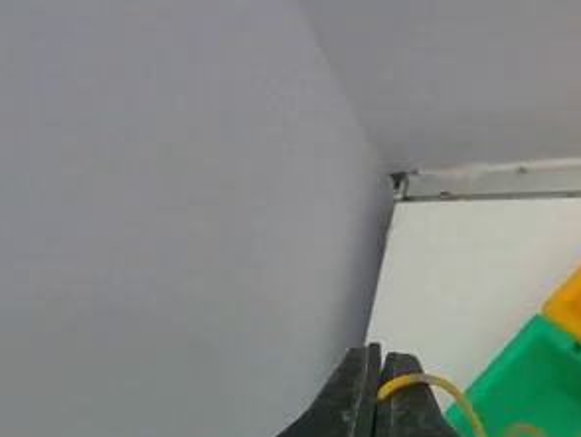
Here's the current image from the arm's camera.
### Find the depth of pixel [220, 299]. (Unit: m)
Approximately 0.45 m.

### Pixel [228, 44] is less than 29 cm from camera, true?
No

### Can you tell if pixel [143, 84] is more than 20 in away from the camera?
No

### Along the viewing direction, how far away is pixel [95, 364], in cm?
36 cm or so.

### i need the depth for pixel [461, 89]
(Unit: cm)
58 cm.

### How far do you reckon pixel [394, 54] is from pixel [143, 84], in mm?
Somewhere around 232 mm.

